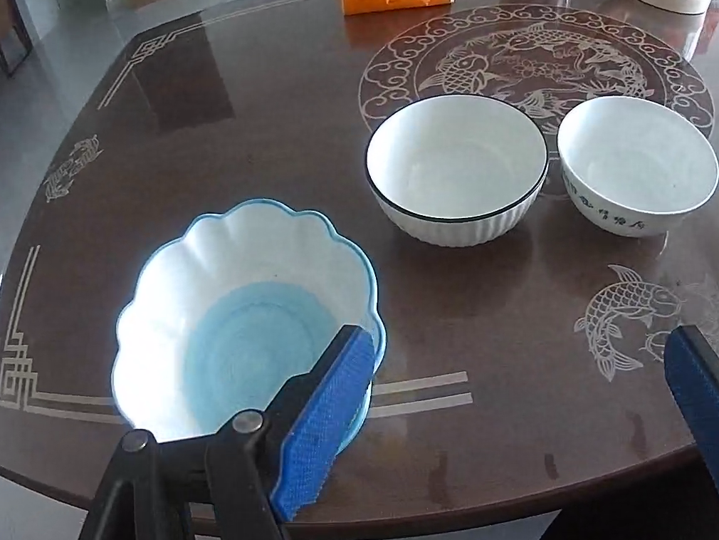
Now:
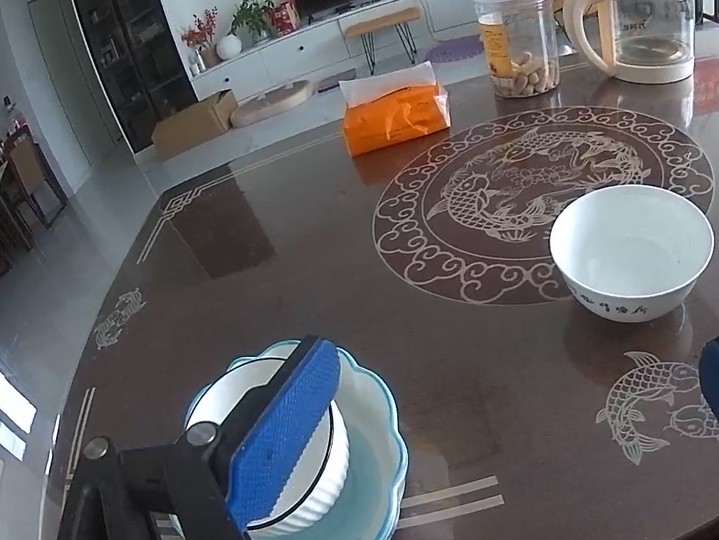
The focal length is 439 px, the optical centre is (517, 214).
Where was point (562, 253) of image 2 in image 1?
[566, 150]
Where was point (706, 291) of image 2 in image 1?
[690, 223]
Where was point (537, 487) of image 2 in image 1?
[507, 390]
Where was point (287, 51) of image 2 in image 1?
out of view
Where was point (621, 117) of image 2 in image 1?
[630, 32]
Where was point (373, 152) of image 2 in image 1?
[368, 14]
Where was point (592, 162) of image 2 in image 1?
[597, 69]
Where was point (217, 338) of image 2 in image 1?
[175, 192]
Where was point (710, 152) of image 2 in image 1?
[714, 90]
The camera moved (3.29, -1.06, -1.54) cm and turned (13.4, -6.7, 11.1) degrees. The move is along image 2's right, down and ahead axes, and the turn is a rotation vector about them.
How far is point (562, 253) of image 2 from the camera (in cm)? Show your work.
Match in image 1: (566, 150)
Lens distortion: small
With the camera's turn undone = (566, 150) rotated by (-13.4, 6.7, -11.1) degrees = (615, 239)
Shift in x = 615 − 562 = 53 px
Pixels from centre = 615 − 517 = 98 px
Depth = (focal length × move right − pixels from centre × move ahead) ÷ shift = (439 × 3.29 − 98 × (-1.54)) ÷ 53 = (1444.31 − (-150.92)) ÷ 53 = 1595.23 ÷ 53 = 30.1 cm
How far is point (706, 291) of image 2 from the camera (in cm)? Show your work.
Match in image 1: (690, 223)
Lens distortion: too large to triangulate
Depth ≈ 31.0 cm
